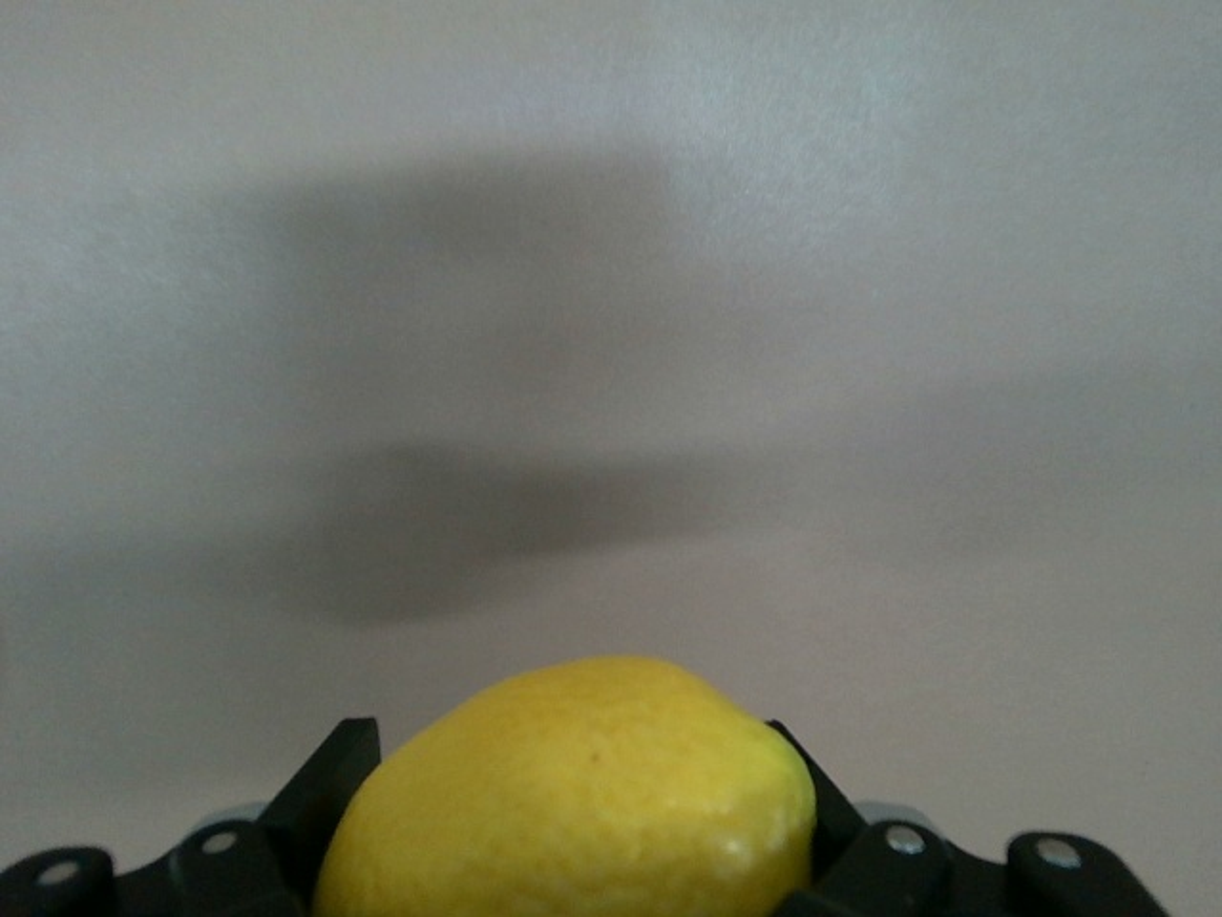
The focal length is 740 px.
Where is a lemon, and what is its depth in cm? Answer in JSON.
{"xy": [608, 788], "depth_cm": 10.4}
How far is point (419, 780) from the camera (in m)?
0.11
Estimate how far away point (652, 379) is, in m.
0.26
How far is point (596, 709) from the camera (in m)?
0.12
